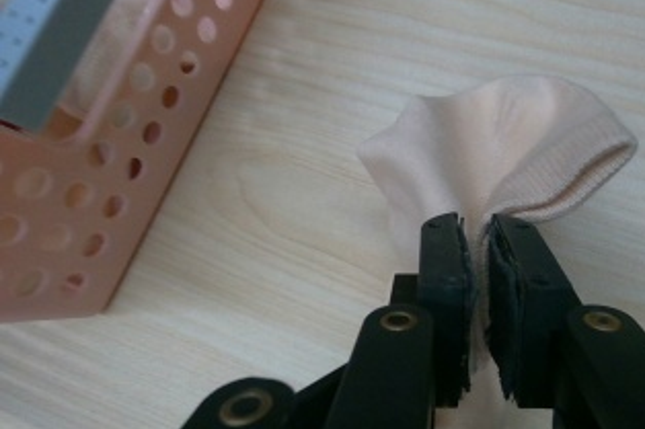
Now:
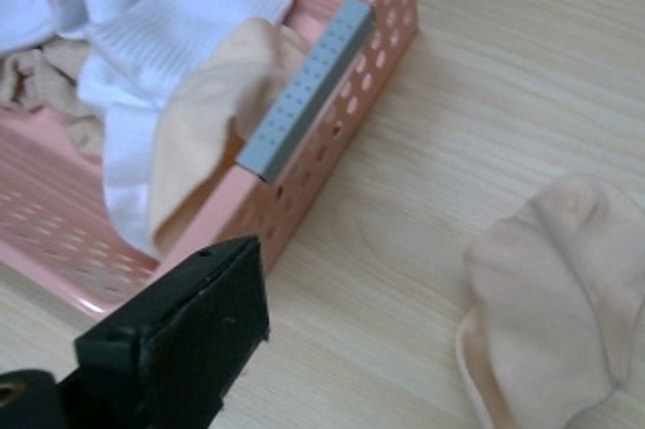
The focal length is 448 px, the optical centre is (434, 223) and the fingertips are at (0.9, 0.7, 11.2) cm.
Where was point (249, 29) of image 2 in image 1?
out of view
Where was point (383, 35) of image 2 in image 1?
out of view
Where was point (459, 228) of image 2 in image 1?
[364, 176]
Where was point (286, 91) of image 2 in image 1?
out of view
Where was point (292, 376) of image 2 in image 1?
[170, 386]
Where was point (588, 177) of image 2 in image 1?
[518, 76]
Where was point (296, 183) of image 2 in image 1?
[133, 139]
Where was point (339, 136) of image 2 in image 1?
[197, 74]
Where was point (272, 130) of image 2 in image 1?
[3, 45]
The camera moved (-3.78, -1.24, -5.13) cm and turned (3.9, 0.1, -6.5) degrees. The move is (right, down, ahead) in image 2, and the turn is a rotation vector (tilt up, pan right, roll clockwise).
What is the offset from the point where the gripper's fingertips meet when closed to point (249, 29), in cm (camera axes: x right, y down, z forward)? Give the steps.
Match in image 1: out of view, so can't triangulate
Estimated depth ≈ 21.7 cm
Right of the camera = (x - centre x) * depth / focal length = (249 - 434) * 21.7 / 448 = -9.0 cm
Down from the camera = (y - centre y) * depth / focal length = (29 - 223) * 21.7 / 448 = -9.4 cm
From the fingertips = (right, down, depth) - fingertips = (-9.0, -9.4, 21.7) - (0.9, 0.7, 11.2) = (-9.9, -10.1, 10.5) cm
Would the fingertips close on that exact spot? no
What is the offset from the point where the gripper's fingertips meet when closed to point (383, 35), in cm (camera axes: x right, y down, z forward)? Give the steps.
Match in image 1: out of view, so can't triangulate
Estimated depth ≈ 21.8 cm
Right of the camera = (x - centre x) * depth / focal length = (383 - 434) * 21.8 / 448 = -2.5 cm
Down from the camera = (y - centre y) * depth / focal length = (35 - 223) * 21.8 / 448 = -9.1 cm
From the fingertips = (right, down, depth) - fingertips = (-2.5, -9.1, 21.8) - (0.9, 0.7, 11.2) = (-3.4, -9.8, 10.6) cm
Would the fingertips close on that exact spot? no
